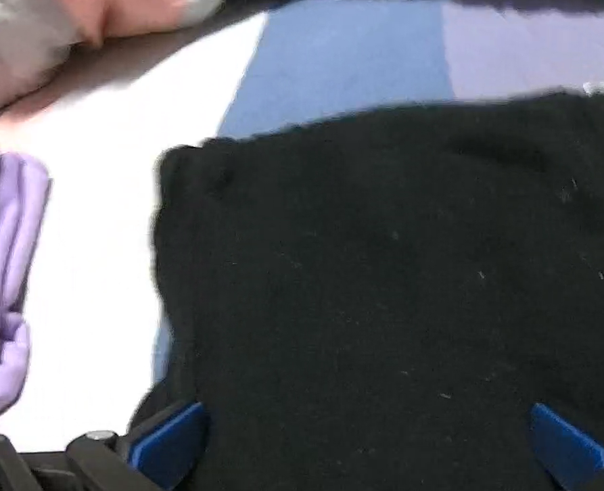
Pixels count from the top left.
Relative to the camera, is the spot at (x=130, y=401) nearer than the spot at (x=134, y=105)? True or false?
True
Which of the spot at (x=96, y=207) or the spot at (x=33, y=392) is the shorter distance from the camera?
The spot at (x=33, y=392)
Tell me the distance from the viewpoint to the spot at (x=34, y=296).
30.2 centimetres
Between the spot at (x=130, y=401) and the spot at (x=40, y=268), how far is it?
13.9 centimetres
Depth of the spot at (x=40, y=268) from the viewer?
31.7 centimetres
